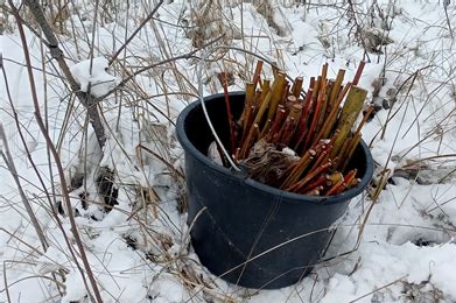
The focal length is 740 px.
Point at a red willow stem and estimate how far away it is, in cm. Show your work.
Location: (229, 111)
Opposite edges: (223, 72), (233, 153)
Size in pixels = sqrt((233 - 223)**2 + (153 - 72)**2) = 82 px
Actual size ~ 12.7 cm
Distance = focal length * actual size / size in pixels = 740 * 12.7 / 82 = 114.6 cm
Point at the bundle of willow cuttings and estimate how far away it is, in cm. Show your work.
Location: (300, 132)
Opposite edges: (231, 139), (365, 121)
Size in pixels = sqrt((365 - 231)**2 + (139 - 121)**2) = 135 px
Actual size ~ 20.8 cm
Distance = focal length * actual size / size in pixels = 740 * 20.8 / 135 = 114.0 cm
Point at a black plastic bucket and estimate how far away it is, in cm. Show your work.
Location: (253, 209)
Opposite edges: (176, 132), (311, 267)
Size in pixels = sqrt((311 - 176)**2 + (267 - 132)**2) = 191 px
Actual size ~ 29.5 cm
Distance = focal length * actual size / size in pixels = 740 * 29.5 / 191 = 114.3 cm
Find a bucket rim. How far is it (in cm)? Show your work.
Location: (260, 184)
Opposite edges: (176, 131), (358, 194)
Size in pixels = sqrt((358 - 176)**2 + (194 - 131)**2) = 193 px
Actual size ~ 28.4 cm
Distance = focal length * actual size / size in pixels = 740 * 28.4 / 193 = 108.9 cm
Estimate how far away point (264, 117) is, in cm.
117.8
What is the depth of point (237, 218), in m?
1.13
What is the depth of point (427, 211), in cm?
135.4
